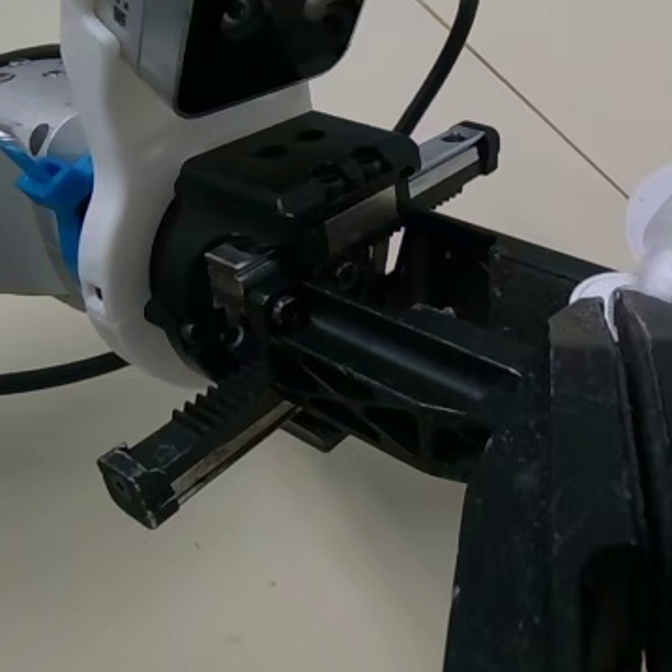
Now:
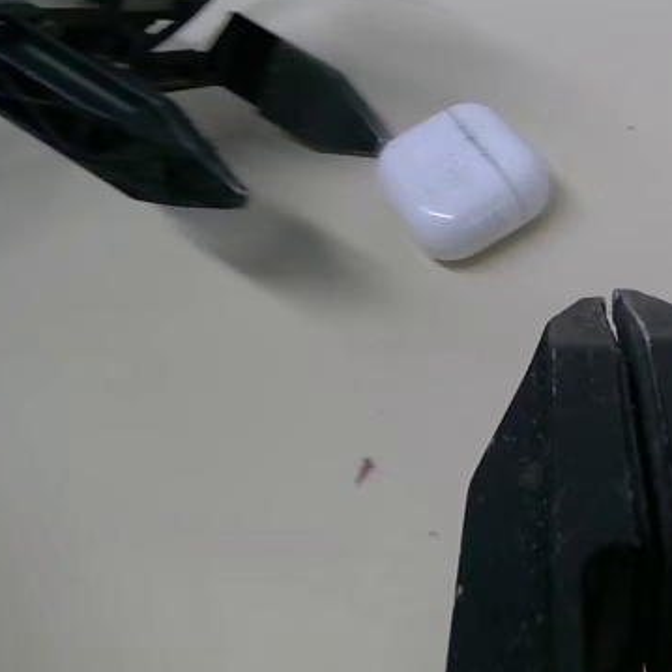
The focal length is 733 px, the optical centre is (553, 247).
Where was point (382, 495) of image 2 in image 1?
out of view
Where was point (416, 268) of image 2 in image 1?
out of view
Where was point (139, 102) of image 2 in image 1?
moved
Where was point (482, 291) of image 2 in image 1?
out of view
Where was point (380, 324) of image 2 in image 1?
out of view
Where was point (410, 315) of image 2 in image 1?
out of view
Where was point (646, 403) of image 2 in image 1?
on the gripper
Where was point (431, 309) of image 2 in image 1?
out of view
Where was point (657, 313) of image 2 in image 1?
on the gripper
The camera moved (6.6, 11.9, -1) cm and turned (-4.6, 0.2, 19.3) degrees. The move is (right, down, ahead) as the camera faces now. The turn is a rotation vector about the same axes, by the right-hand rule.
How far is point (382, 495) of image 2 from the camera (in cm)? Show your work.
Same point in image 1: out of view, so can't triangulate
Depth by eye ≈ 17.8 cm
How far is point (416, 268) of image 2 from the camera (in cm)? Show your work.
Same point in image 1: out of view, so can't triangulate
Depth by eye ≈ 22.6 cm
